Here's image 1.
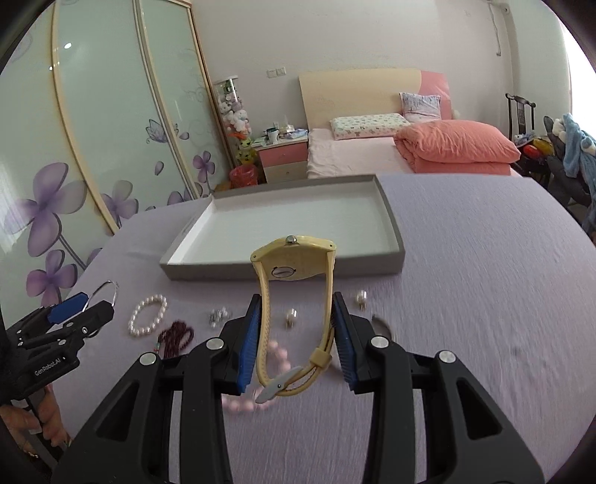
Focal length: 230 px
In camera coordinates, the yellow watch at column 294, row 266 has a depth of 0.13 m.
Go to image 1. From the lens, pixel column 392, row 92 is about 1.68 m away.
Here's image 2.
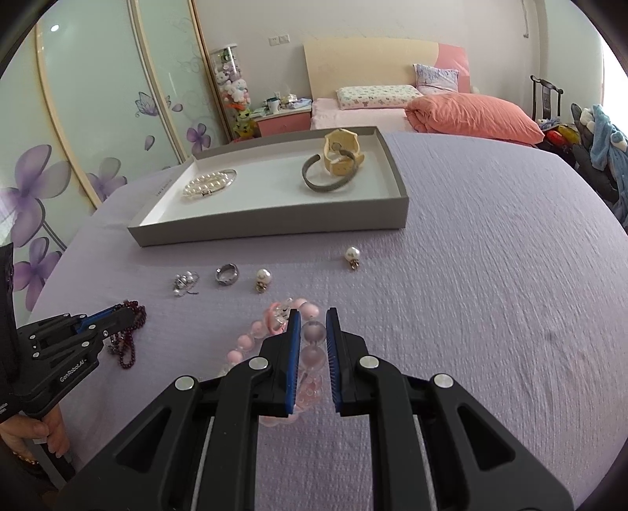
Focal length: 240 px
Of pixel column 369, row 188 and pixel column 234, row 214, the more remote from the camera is pixel column 369, row 188.
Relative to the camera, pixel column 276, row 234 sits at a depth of 0.23 m.
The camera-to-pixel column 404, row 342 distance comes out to 0.14 m.
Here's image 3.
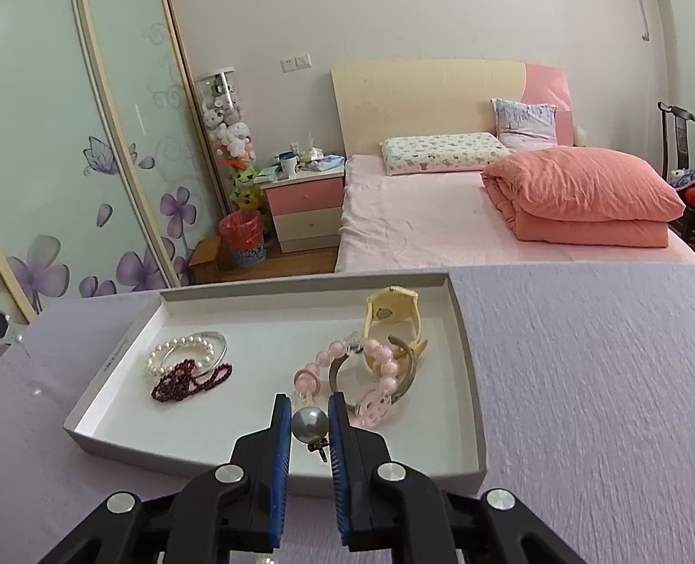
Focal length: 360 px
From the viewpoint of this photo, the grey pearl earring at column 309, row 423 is 0.11 m away.
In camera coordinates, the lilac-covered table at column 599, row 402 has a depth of 0.22 m.
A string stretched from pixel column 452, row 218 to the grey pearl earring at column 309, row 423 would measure 1.22 m.
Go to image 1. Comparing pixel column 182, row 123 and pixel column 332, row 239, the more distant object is pixel column 182, row 123.
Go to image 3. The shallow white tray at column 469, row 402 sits 0.23 m from the camera.
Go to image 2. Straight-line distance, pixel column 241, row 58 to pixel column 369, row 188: 2.24 m.
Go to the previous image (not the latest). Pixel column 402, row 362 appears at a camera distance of 0.14 m.
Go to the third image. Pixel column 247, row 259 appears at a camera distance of 2.00 m.
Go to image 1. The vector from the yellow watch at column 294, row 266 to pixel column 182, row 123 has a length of 1.88 m.
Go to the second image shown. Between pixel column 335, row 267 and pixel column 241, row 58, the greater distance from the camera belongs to pixel column 241, row 58.
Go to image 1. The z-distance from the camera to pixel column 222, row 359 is 0.07 m.
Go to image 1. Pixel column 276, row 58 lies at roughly 1.65 m from the camera.
